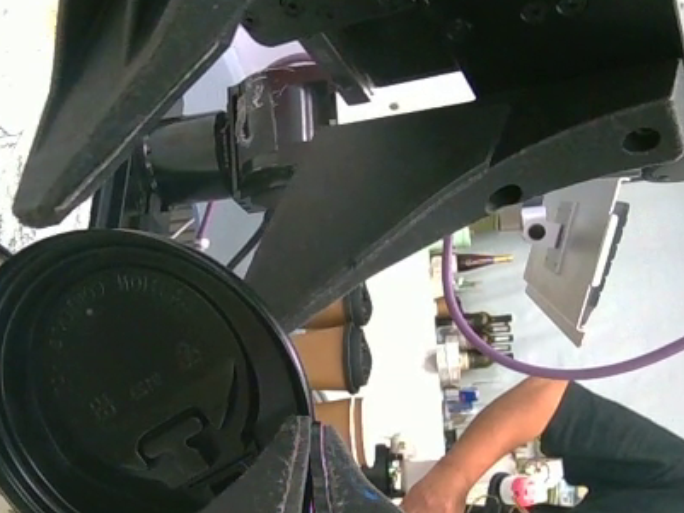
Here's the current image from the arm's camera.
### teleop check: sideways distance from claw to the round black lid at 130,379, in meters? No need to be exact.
left by 0.04 m

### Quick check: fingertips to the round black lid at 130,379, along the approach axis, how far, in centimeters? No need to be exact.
2 cm

